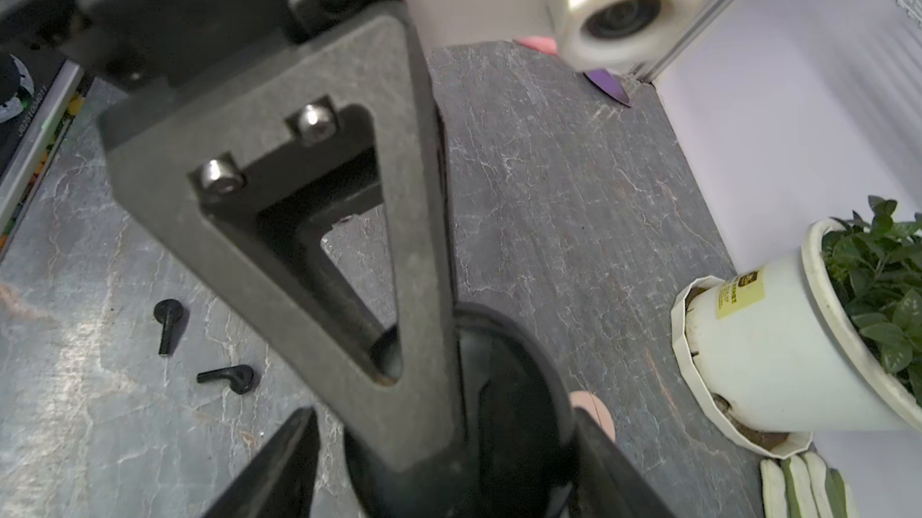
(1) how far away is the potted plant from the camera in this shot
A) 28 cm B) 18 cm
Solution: A
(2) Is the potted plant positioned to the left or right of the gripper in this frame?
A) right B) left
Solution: A
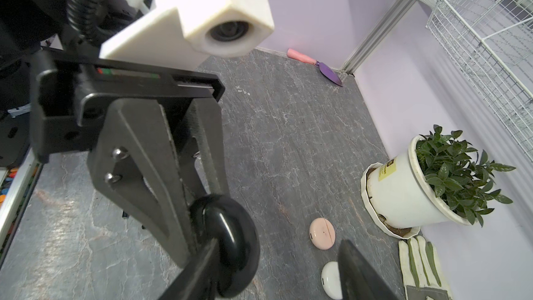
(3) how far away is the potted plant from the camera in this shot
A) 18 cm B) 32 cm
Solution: B
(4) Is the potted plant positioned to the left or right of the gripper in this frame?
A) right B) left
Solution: A
